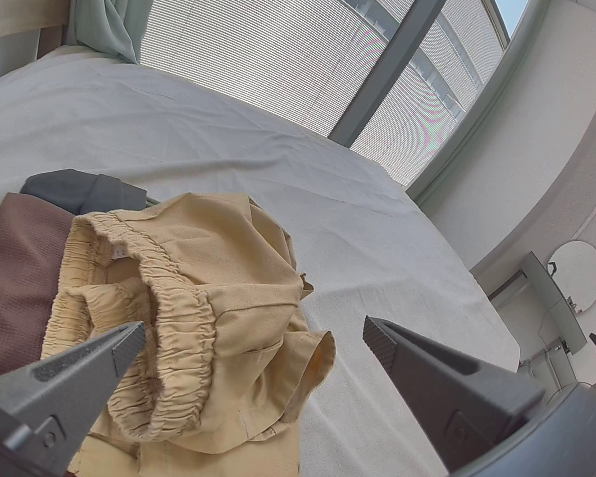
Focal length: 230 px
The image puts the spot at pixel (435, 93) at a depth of 1405mm.
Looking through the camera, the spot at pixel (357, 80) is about 1235mm away.
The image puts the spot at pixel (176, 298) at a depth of 105mm.
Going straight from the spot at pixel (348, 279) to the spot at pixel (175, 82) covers 905mm.
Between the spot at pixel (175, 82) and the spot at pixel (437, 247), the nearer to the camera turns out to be the spot at pixel (175, 82).
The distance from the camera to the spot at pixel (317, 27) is 904mm.
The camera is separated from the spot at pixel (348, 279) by 448mm.
